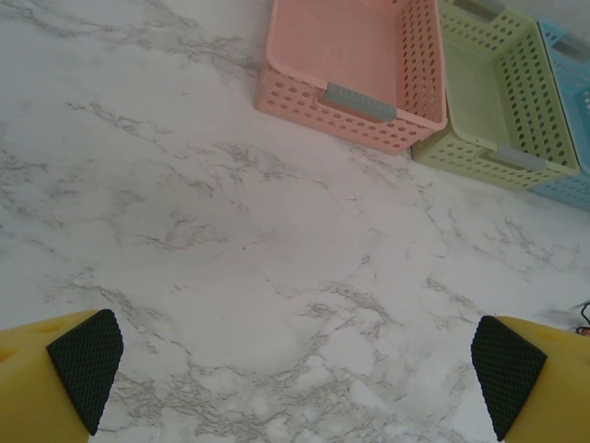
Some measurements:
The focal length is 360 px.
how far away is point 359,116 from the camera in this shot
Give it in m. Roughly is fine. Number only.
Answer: 0.39
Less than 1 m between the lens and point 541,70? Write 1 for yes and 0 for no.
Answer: 1
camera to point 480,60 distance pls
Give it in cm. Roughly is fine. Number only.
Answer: 61
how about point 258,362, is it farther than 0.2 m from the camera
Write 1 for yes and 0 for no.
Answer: 1
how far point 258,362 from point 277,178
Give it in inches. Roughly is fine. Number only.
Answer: 7
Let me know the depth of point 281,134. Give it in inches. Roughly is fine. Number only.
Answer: 16
